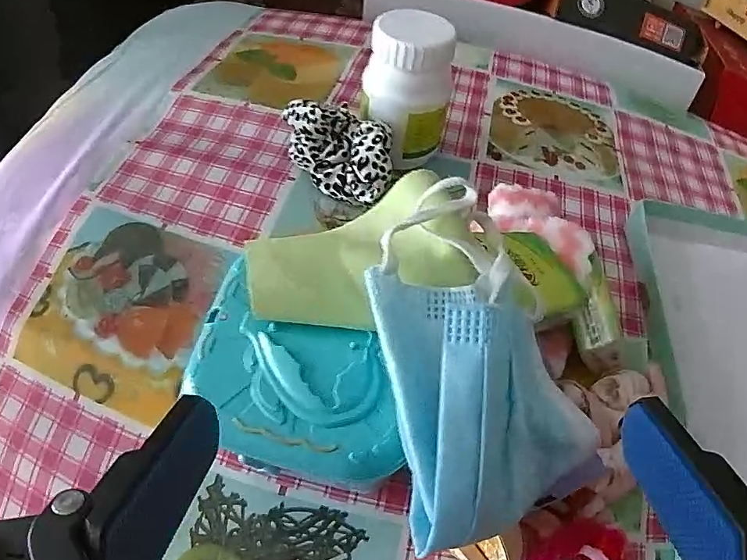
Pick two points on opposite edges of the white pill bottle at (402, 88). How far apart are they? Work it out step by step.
True size: about 5.6 cm
Opposite edges: (361, 80), (450, 98)
Size in pixels = sqrt((450 - 361)^2 + (98 - 80)^2) = 91 px
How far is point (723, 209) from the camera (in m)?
0.355
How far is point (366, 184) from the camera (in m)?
0.274
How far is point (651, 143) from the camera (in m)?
0.391
